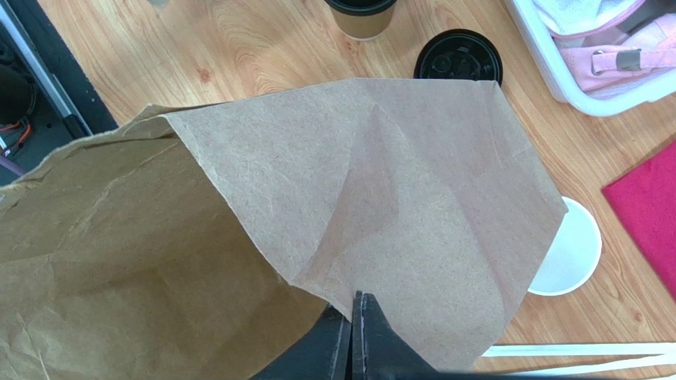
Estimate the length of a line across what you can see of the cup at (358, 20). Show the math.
Physical size ≈ 5.7 cm
Edge pixels: (334, 20), (390, 20)
Size in the image = 390 - 334 = 56 px
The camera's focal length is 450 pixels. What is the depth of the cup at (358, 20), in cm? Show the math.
Depth = focal length · physical size / size in the image = 450 · 5.7 / 56 = 45.8 cm
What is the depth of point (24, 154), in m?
0.51
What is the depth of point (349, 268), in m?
0.15
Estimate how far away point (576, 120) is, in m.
0.49
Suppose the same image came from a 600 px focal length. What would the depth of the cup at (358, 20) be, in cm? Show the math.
Depth = focal length · physical size / size in the image = 600 · 5.7 / 56 = 61.1 cm
